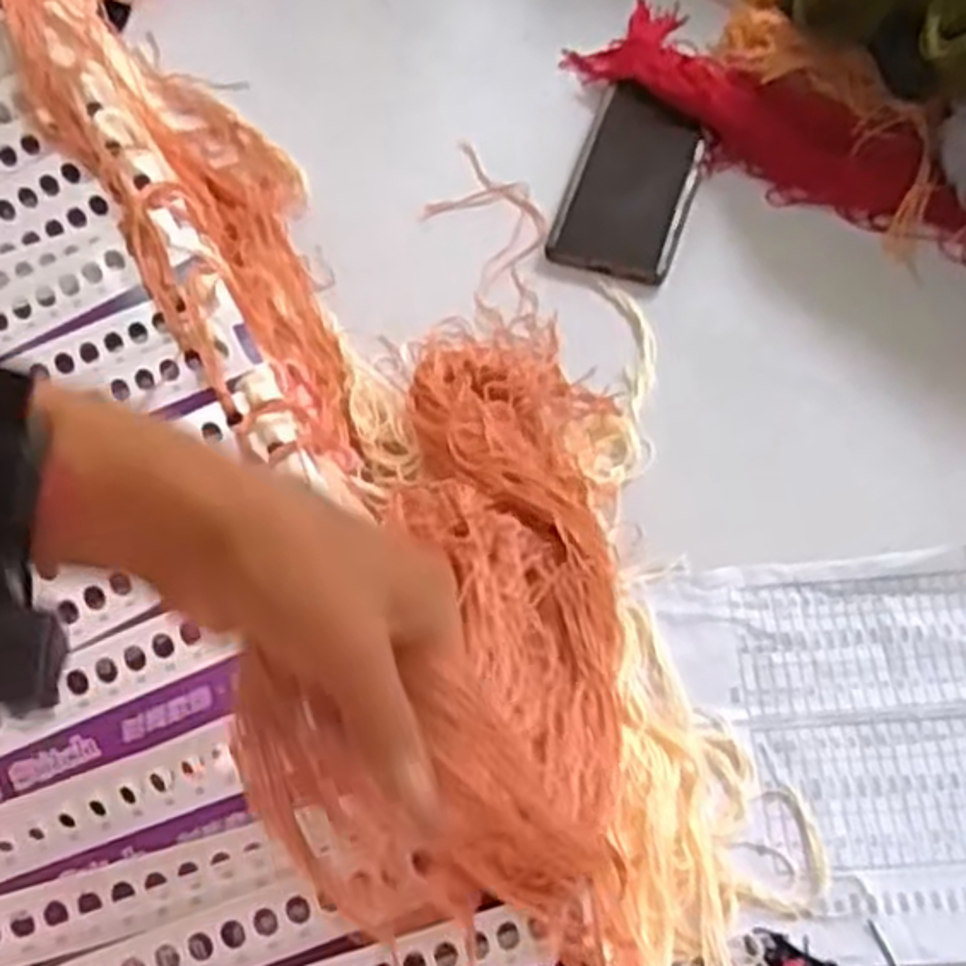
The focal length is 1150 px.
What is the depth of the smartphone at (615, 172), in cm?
71.9
